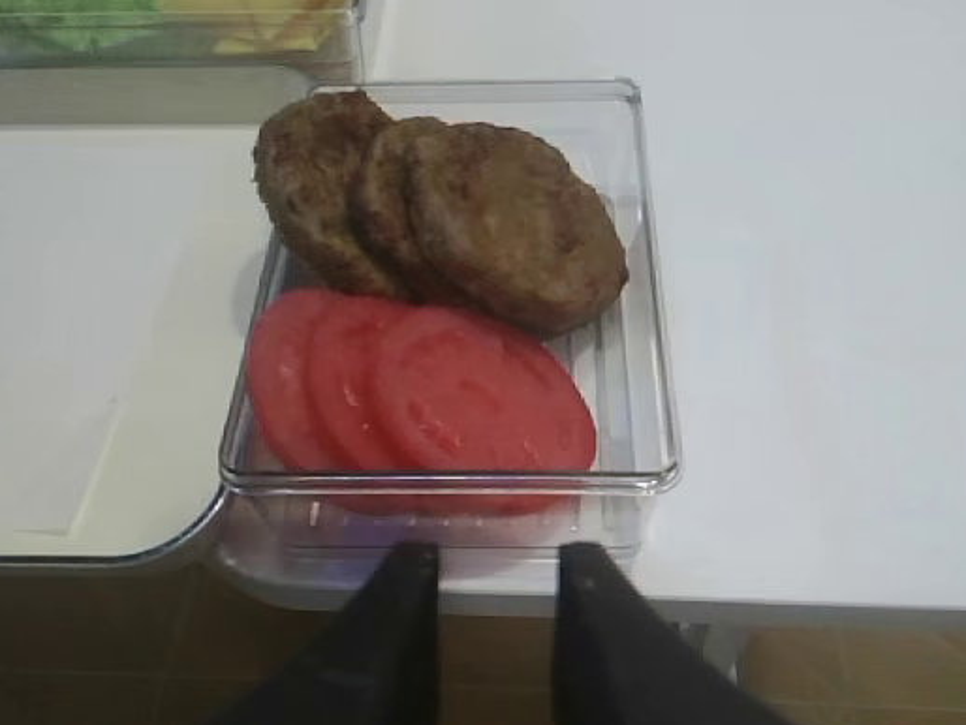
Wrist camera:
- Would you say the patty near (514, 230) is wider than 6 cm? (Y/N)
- Y.
